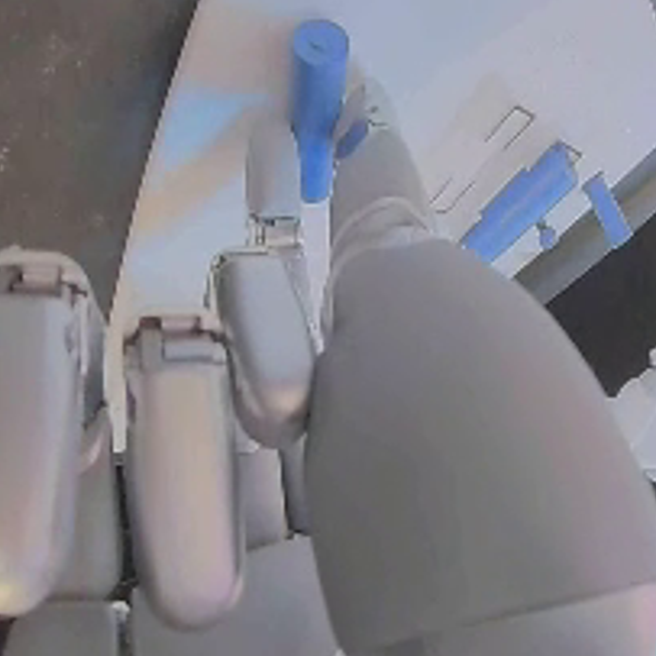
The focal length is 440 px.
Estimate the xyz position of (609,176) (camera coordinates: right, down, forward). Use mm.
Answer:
(226, -94, 296)

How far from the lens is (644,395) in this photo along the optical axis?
1.093 feet

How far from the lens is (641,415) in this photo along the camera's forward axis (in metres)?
0.33

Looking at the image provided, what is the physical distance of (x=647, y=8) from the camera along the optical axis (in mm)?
143

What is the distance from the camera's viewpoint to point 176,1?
0.09 m

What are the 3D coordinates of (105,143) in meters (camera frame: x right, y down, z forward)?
(-0.063, -0.040, 0.109)

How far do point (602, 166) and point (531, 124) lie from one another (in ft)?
0.54

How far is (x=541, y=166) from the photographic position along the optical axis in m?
0.18

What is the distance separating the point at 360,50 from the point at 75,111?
7.9 centimetres

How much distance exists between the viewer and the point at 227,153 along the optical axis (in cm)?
12.5

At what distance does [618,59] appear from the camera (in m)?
0.17

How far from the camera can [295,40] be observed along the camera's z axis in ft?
0.32

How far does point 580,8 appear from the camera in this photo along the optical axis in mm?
129

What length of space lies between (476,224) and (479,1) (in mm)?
108

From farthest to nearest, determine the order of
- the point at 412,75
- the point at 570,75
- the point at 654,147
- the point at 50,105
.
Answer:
the point at 654,147, the point at 570,75, the point at 412,75, the point at 50,105

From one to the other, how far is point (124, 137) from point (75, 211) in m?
0.03

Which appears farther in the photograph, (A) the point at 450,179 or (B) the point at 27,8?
(A) the point at 450,179

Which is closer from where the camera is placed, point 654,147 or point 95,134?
point 95,134

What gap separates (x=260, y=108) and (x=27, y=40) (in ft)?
0.21

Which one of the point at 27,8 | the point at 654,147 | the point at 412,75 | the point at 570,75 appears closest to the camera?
the point at 27,8

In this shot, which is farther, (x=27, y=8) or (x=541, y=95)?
(x=541, y=95)

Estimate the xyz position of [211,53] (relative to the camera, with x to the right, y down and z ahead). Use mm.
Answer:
(-29, -53, 95)
